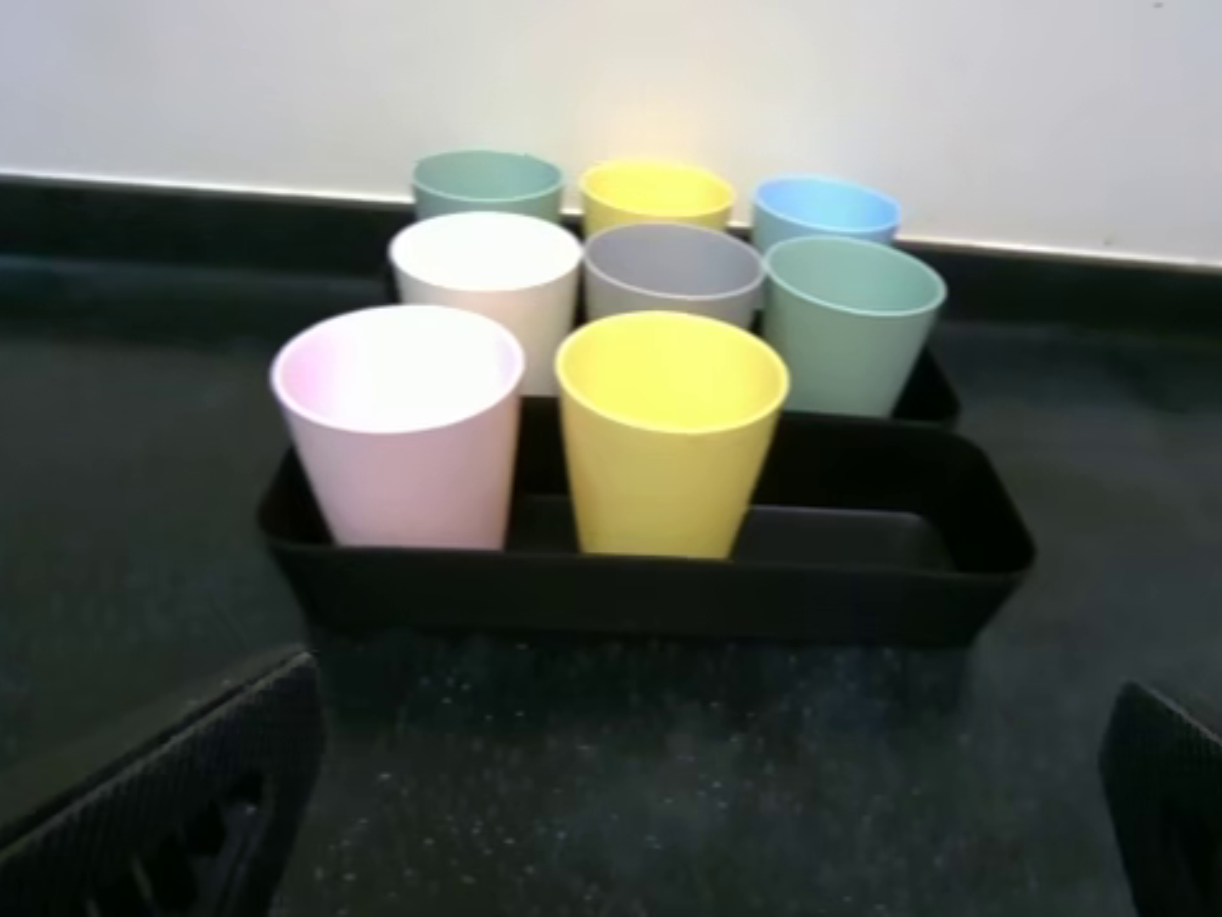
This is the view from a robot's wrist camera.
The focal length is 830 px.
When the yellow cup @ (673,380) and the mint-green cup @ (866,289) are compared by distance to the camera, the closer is the yellow cup.
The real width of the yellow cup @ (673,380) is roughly 0.07 m.
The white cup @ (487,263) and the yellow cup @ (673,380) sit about 0.11 m from each other.
